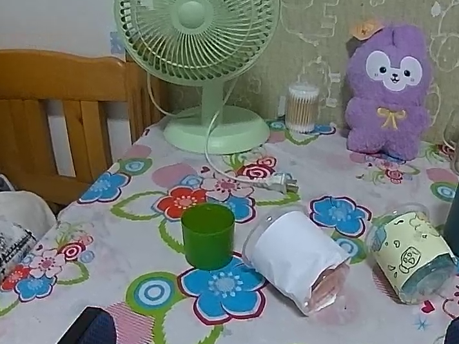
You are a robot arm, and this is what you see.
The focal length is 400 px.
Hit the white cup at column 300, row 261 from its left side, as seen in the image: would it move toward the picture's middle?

no

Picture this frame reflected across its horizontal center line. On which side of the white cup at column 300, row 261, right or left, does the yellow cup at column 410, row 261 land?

right

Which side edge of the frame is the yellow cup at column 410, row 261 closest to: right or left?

right

